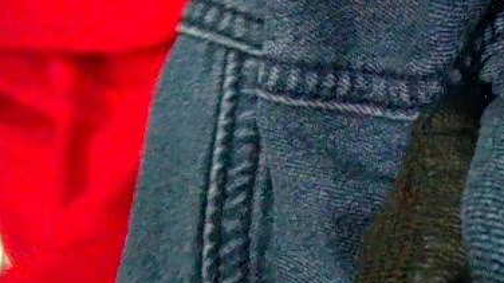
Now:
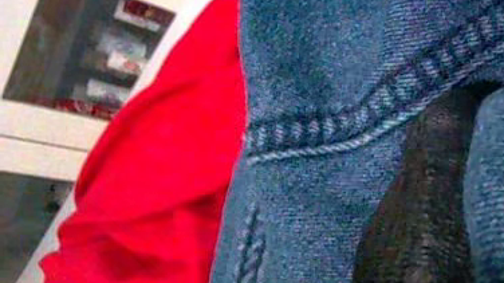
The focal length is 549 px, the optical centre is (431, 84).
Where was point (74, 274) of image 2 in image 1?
out of view
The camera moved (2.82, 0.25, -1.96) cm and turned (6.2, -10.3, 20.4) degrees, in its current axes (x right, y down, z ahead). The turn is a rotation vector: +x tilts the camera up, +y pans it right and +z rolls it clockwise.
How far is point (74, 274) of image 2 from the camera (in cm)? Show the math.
In image 1: out of view, so can't triangulate
Estimated depth ≈ 42.6 cm
